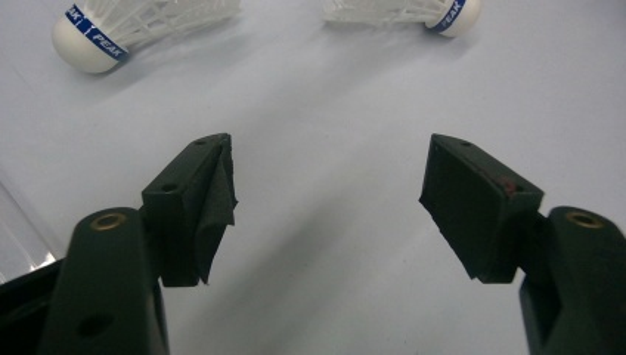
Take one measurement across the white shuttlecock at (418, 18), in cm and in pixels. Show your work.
Actual size: about 8.0 cm
Edges: (325, 18), (476, 18)
Size in the image = 476 - 325 = 151 px
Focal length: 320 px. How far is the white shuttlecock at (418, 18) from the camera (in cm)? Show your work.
Distance = focal length * actual size / size in the image = 320 * 8.0 / 151 = 17.0 cm
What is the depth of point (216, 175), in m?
0.091
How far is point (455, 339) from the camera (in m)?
0.139
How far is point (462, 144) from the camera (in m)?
0.097
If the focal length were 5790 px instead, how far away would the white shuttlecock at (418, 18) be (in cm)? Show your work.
Distance = focal length * actual size / size in the image = 5790 * 8.0 / 151 = 306.8 cm
